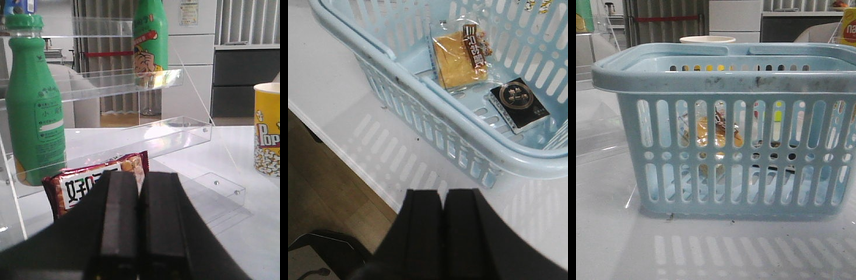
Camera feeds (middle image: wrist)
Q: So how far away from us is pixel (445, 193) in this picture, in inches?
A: Estimated at 15.2 in.
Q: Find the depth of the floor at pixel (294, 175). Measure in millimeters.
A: Close to 1261 mm.
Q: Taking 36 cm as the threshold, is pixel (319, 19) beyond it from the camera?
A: Nope.
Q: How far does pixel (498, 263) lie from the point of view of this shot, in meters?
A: Looks like 0.068 m.
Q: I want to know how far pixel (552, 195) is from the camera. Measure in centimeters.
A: Pixel (552, 195) sits about 37.9 cm away.
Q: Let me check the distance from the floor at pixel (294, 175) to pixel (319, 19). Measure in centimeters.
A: Somewhere around 111.9 cm.
